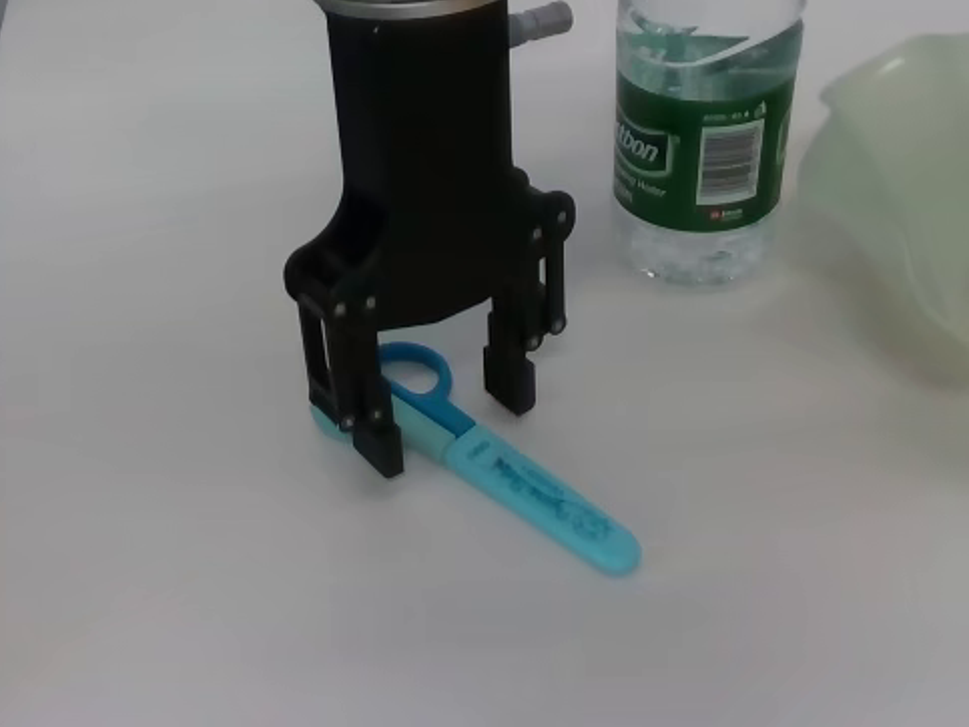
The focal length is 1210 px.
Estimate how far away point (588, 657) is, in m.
0.332
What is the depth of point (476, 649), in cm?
33.8
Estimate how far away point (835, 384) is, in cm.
40.4
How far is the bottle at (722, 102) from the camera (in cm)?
39.4
